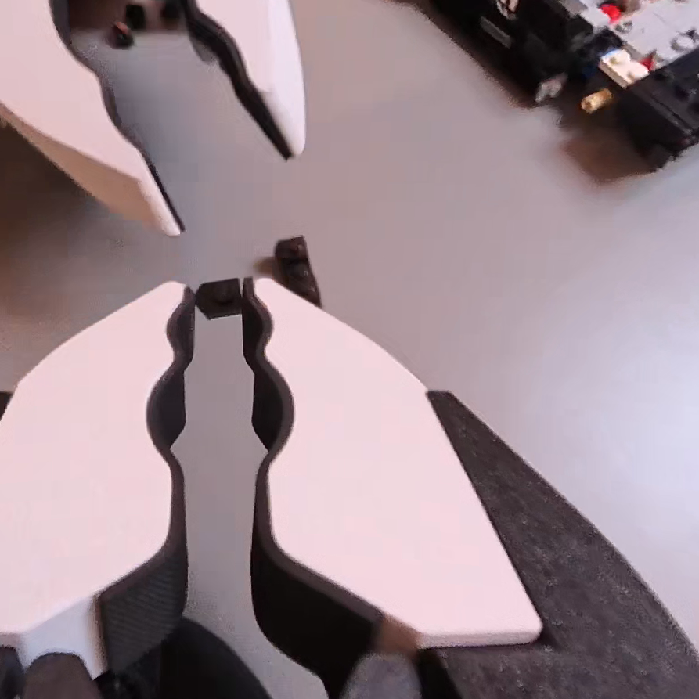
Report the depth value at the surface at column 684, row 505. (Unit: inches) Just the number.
7.8
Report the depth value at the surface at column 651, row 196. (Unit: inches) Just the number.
9.3
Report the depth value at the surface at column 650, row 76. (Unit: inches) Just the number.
8.7
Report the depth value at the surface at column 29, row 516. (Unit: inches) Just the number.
2.7
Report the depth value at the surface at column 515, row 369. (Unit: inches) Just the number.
8.2
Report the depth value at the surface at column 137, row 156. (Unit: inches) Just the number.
5.8
